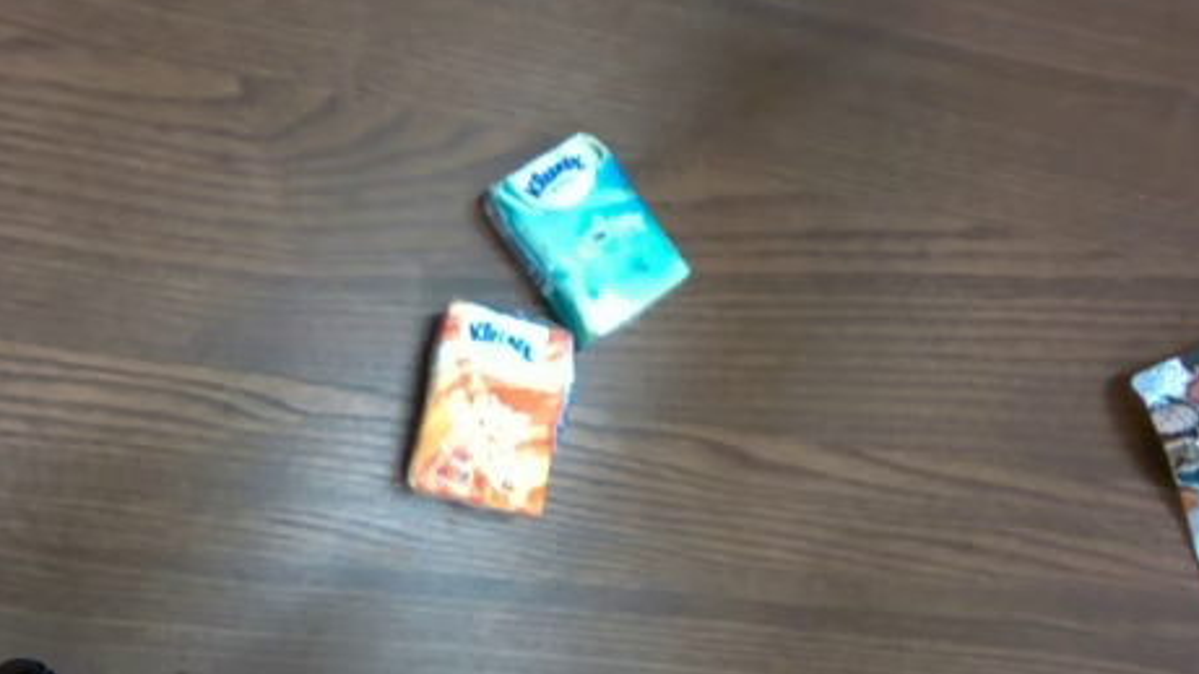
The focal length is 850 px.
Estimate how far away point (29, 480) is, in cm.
30.7
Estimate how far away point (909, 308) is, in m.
0.400
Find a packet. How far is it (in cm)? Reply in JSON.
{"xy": [500, 383], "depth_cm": 31.9}
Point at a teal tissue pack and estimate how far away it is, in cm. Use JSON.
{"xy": [568, 214], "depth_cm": 33.7}
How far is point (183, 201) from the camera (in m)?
0.332
